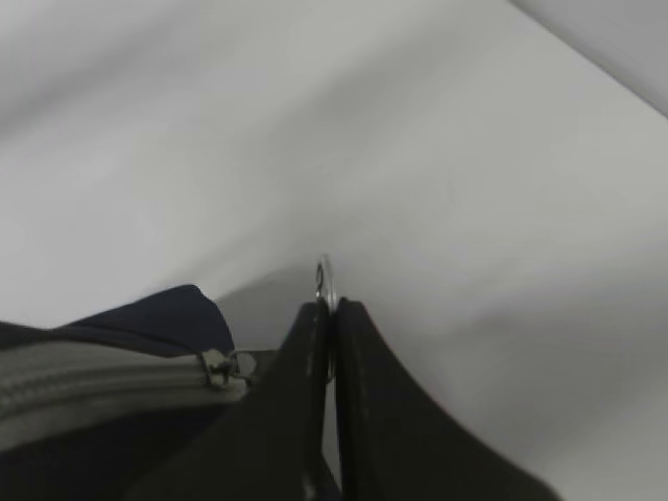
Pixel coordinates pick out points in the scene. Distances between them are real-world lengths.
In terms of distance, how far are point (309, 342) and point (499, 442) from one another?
0.512 ft

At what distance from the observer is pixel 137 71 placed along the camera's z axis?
14.39 inches

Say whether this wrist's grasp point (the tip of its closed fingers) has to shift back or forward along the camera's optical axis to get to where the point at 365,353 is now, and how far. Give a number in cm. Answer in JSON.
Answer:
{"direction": "back", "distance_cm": 2.8}

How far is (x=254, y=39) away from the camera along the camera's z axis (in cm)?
35.1

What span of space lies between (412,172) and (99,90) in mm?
237

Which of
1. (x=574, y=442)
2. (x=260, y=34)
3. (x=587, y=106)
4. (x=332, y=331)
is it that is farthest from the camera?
(x=260, y=34)

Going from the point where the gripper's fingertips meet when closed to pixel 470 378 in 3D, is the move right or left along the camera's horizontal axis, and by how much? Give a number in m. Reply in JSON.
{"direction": "right", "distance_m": 0.061}

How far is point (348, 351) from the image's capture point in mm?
94

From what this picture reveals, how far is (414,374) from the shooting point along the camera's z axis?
0.774 feet

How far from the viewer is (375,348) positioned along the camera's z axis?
9.5cm

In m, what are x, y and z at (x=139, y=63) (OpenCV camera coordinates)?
(-0.141, -0.120, 0.369)

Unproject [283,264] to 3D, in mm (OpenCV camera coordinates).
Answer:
(-29, 18, 275)

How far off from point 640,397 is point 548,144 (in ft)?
0.414

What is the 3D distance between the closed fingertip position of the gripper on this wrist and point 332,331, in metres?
0.019

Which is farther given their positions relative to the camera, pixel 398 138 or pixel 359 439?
pixel 398 138

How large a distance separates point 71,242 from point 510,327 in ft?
0.849

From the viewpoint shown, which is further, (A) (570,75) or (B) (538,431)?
(A) (570,75)

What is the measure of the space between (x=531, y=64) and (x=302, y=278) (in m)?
0.175

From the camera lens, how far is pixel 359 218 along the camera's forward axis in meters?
0.275

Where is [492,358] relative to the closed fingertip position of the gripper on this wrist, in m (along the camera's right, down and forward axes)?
(0.071, 0.032, 0.109)

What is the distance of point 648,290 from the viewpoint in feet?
0.742

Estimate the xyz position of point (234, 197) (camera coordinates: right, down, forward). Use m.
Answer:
(-0.060, -0.020, 0.302)

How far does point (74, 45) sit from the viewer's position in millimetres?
392

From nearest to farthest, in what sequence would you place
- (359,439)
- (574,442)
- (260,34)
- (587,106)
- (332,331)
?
(359,439) < (332,331) < (574,442) < (587,106) < (260,34)

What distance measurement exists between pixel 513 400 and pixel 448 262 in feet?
0.224

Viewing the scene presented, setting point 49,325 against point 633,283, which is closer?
point 633,283

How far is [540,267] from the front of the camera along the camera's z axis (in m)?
0.241
